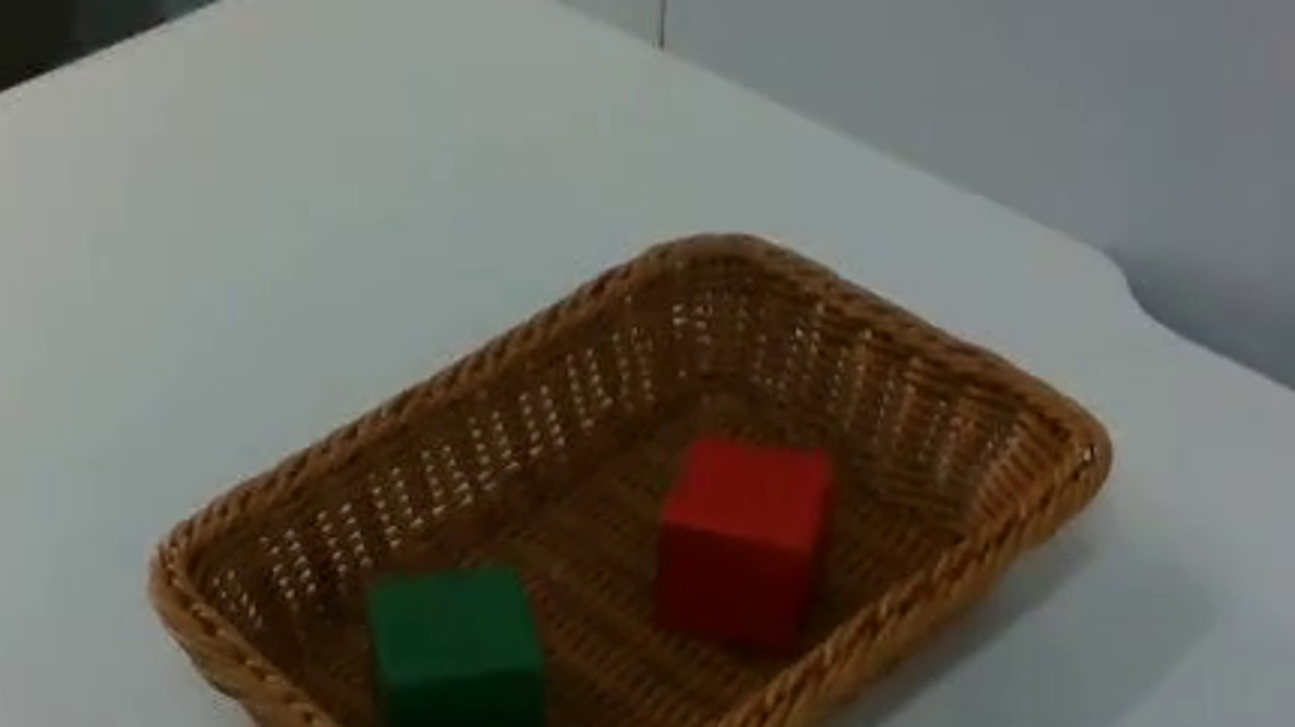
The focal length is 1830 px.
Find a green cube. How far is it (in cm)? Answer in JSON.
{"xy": [455, 638], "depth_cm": 56.2}
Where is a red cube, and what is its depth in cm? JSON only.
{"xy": [743, 524], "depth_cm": 59.6}
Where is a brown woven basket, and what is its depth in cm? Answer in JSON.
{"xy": [530, 458], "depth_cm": 68.5}
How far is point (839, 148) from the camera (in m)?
0.875
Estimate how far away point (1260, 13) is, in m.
0.694
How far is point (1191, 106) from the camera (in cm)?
73.6
